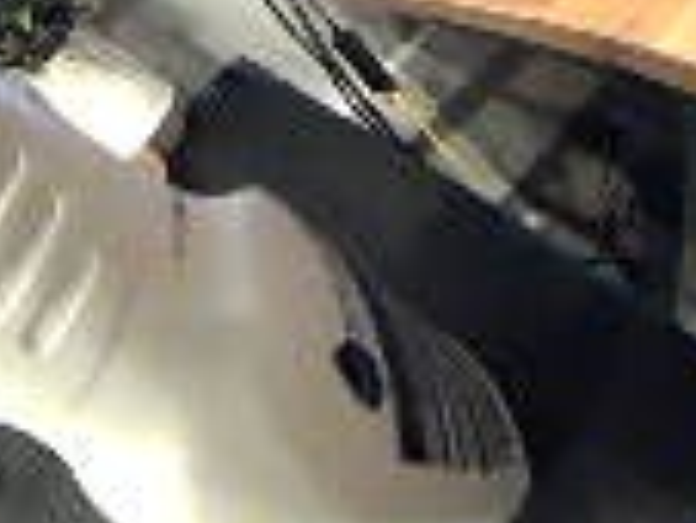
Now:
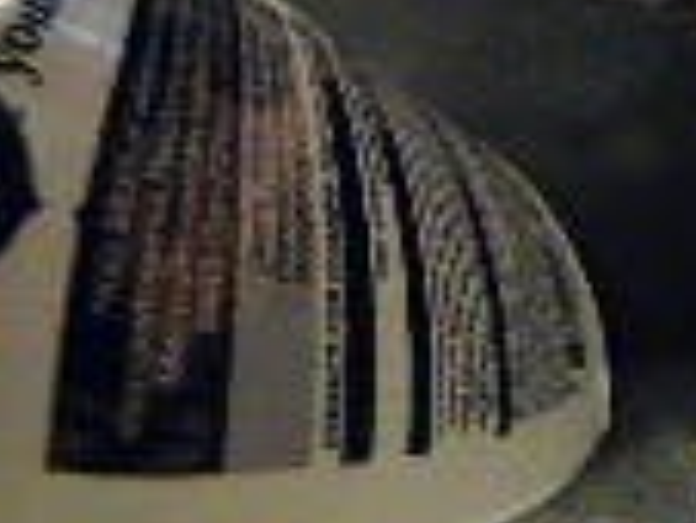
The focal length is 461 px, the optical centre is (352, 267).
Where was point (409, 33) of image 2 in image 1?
[327, 182]
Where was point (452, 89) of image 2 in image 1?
[346, 236]
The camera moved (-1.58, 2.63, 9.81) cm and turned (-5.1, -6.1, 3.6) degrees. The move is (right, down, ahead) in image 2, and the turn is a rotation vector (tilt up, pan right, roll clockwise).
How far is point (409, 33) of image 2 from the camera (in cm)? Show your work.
In image 1: (327, 182)
Lens distortion: too large to triangulate
Estimated depth ~ 20.3 cm
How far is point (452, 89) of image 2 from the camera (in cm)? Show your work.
In image 1: (346, 236)
Lens distortion: too large to triangulate
Estimated depth ~ 17.1 cm
